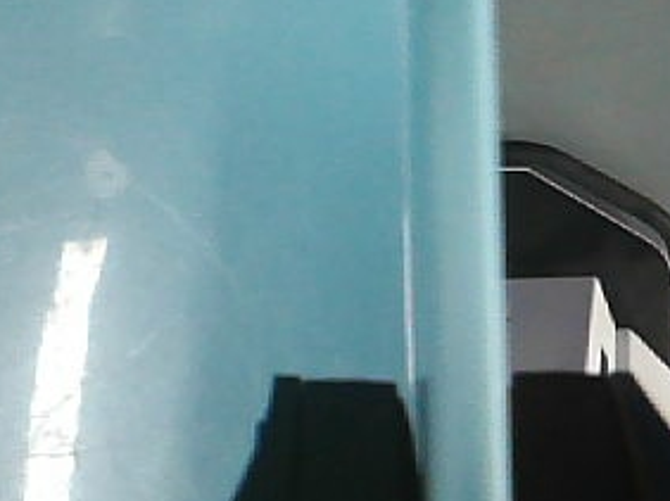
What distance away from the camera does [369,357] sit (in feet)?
0.613

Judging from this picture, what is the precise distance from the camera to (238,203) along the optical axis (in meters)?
0.186

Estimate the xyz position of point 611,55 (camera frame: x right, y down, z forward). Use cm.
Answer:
(24.4, -17.2, 101.3)

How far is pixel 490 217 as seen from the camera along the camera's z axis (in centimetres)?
10.9

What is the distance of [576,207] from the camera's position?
3.276 feet

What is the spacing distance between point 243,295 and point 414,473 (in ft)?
0.297

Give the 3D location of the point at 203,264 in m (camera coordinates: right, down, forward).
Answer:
(-0.020, 0.002, 0.186)

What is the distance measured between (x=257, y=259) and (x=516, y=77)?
0.939 m

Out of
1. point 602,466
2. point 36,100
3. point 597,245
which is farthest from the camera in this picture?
point 597,245

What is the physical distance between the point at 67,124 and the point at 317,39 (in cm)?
4.0

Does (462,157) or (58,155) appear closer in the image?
(462,157)

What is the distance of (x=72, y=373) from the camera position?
185 mm

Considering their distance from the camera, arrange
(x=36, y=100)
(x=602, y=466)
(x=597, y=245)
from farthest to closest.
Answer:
(x=597, y=245) → (x=36, y=100) → (x=602, y=466)

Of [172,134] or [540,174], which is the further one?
[540,174]

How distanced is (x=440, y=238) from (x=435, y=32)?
20 millimetres

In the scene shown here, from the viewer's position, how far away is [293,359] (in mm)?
189

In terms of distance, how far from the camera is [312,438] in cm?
10.4

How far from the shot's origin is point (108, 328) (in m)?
0.185

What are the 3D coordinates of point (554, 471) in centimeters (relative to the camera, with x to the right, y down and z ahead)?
(1.8, 1.8, 9.8)

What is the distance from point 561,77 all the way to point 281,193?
0.875 metres

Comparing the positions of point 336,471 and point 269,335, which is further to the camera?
point 269,335

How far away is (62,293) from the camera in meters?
0.182

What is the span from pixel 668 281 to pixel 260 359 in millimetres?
830
